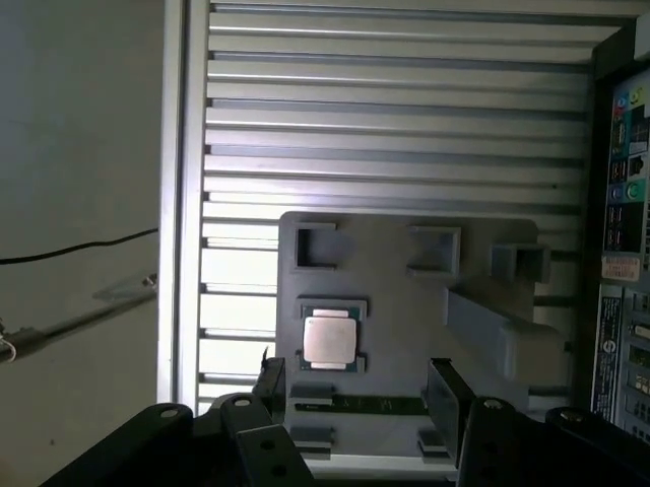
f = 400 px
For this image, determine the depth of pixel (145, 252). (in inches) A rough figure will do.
About 47 in
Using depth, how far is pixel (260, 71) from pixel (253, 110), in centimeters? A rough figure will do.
About 3 cm
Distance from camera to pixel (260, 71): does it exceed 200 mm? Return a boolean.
True
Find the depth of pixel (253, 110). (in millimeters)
About 341 mm
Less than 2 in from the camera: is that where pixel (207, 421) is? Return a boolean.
False
